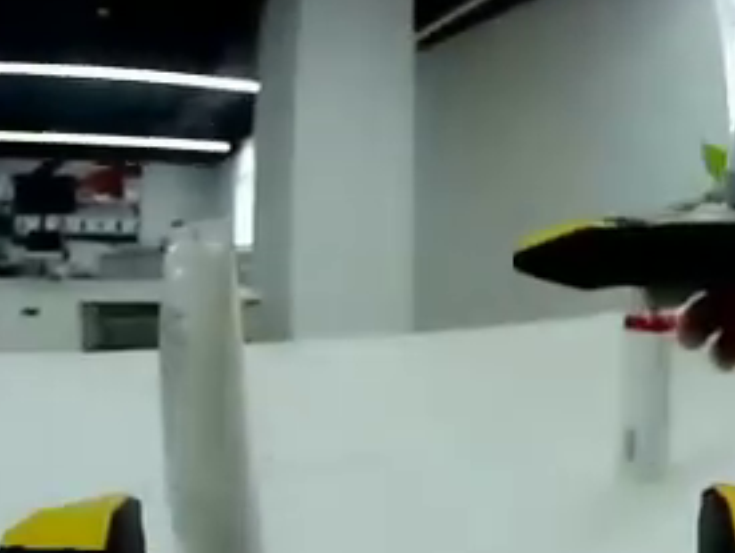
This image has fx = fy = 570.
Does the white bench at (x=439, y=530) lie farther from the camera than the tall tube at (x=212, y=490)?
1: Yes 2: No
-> 1
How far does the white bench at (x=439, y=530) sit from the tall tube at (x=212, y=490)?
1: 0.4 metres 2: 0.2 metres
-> 2
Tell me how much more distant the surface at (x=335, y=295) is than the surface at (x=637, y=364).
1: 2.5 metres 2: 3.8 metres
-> 1
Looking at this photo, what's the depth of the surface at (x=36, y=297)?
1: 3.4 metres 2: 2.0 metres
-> 2
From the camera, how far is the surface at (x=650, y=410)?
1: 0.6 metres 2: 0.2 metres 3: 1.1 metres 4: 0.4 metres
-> 4
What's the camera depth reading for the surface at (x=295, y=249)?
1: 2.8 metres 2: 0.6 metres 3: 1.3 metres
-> 1
